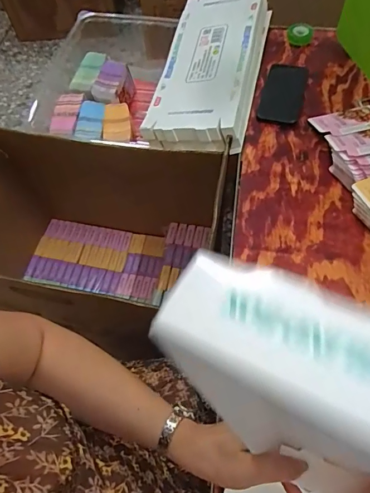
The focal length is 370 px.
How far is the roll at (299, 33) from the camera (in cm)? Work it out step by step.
Opposite edges: (286, 34), (313, 34)
Physical size across the view ≈ 5.9 cm
Apparent size = 313 - 286 = 27 px
Distance from the camera = focal length * physical size / apparent size = 370 * 5.9 / 27 = 80.9 cm
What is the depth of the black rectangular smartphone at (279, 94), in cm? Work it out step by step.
Opposite edges: (287, 65), (276, 123)
Physical size across the view ≈ 11.9 cm
Apparent size = sqrt((287 - 276)^2 + (123 - 65)^2) = 59 px
Distance from the camera = focal length * physical size / apparent size = 370 * 11.9 / 59 = 74.6 cm
